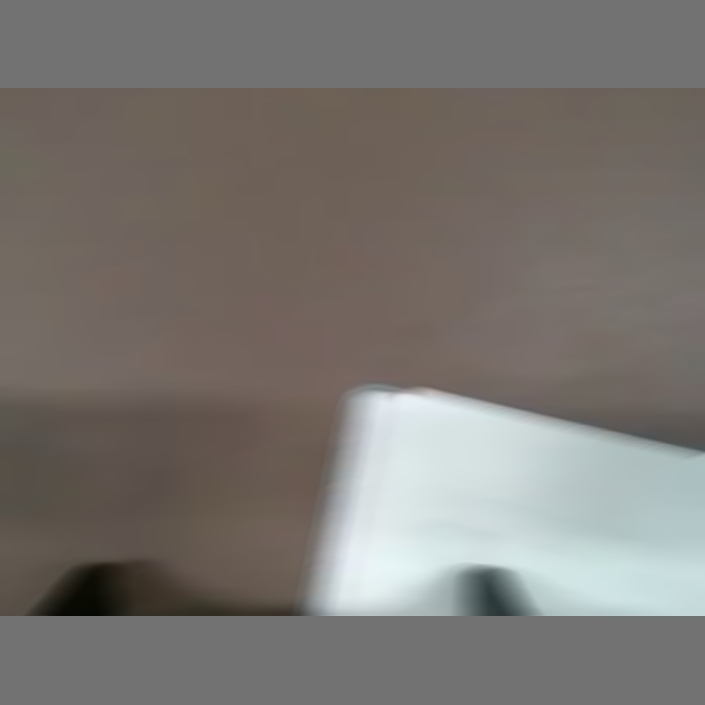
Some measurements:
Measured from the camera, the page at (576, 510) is 14.2 centimeters away.
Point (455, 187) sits 15.5 centimeters from the camera.
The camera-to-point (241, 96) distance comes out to 15.5 centimeters.
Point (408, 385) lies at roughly 15.1 centimeters from the camera.
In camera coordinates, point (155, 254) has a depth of 15.2 centimeters.
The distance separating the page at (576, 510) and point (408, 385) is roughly 4.9 centimeters.
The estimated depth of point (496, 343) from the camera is 15.2 centimeters.
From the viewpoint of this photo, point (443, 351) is 15.2 centimeters away.
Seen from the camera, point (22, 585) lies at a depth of 14.6 centimeters.
